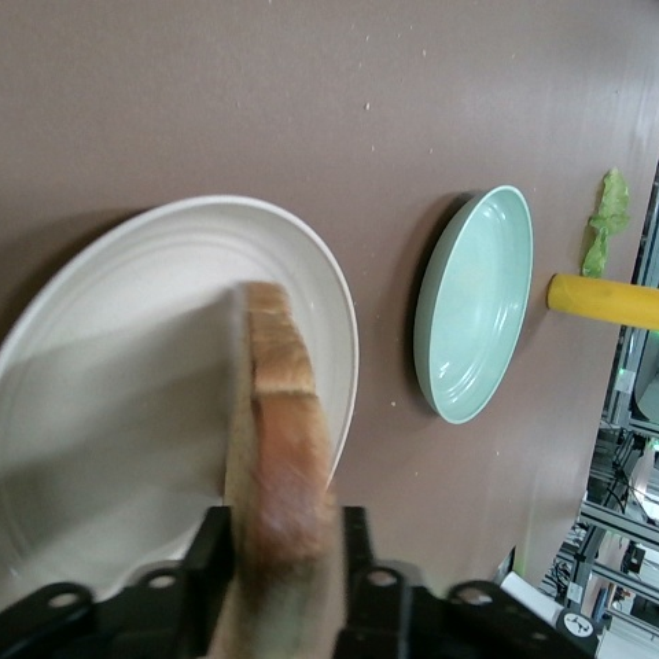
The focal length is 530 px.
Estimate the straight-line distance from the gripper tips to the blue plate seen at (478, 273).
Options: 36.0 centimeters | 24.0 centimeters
36.0 centimeters
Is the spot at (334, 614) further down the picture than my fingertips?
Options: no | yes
yes
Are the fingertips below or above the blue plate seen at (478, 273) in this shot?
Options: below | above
below
